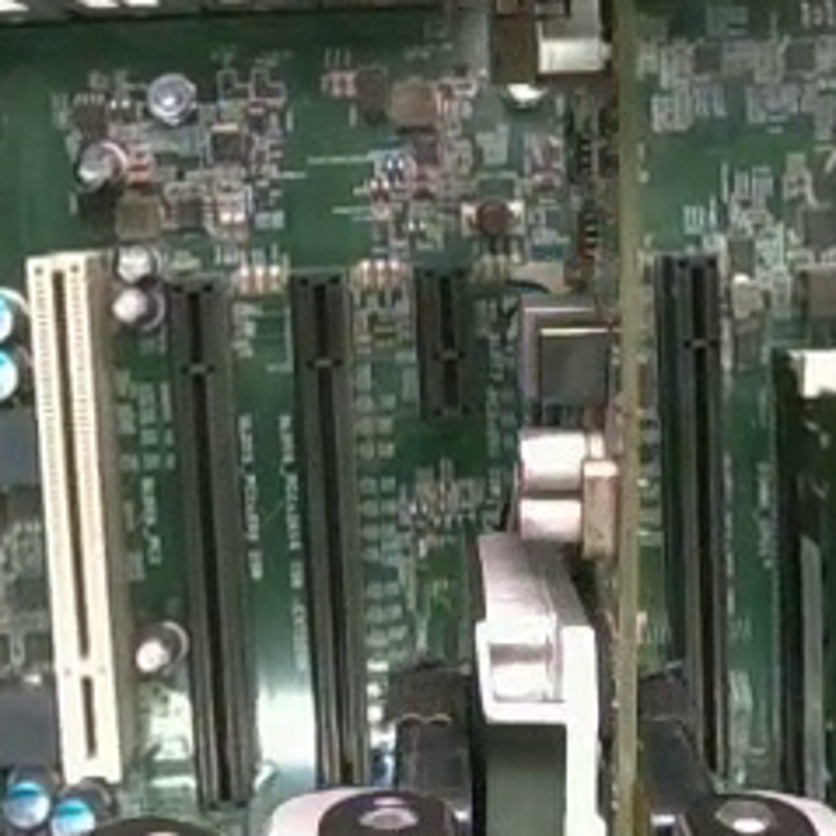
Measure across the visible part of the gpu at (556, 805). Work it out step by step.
Actual size ~ 1.1 cm
Edges: (482, 807), (601, 804)
Size in the image = sqrt((601 - 482)**2 + (807 - 804)**2) = 119 px
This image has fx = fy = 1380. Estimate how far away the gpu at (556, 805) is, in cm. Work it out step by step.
Depth = focal length * actual size / size in the image = 1380 * 1.1 / 119 = 12.8 cm
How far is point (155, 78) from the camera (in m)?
0.227
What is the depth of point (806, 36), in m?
0.231
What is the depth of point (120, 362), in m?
0.231
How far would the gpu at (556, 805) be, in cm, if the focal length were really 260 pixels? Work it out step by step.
Depth = focal length * actual size / size in the image = 260 * 1.1 / 119 = 2.4 cm
